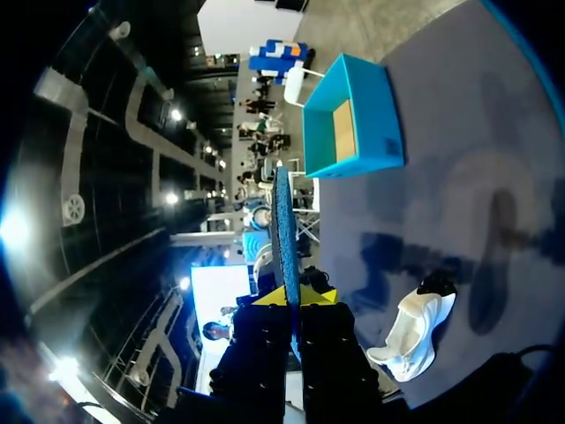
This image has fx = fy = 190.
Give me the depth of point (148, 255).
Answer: approx. 4.248 metres
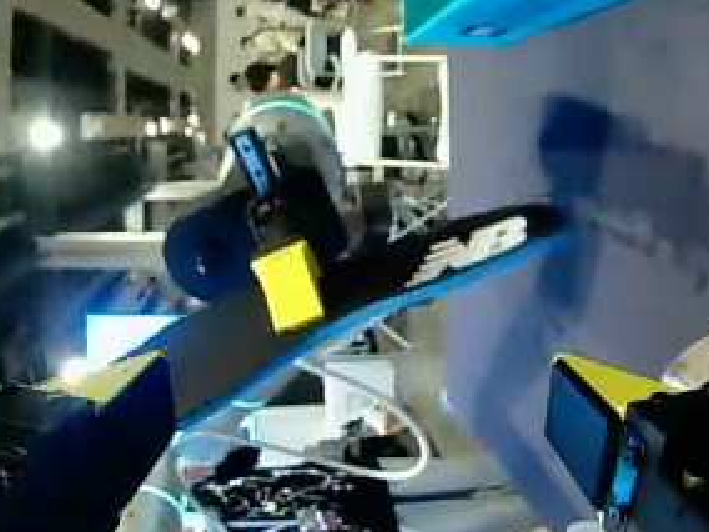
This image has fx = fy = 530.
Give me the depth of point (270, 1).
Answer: approx. 5.596 metres
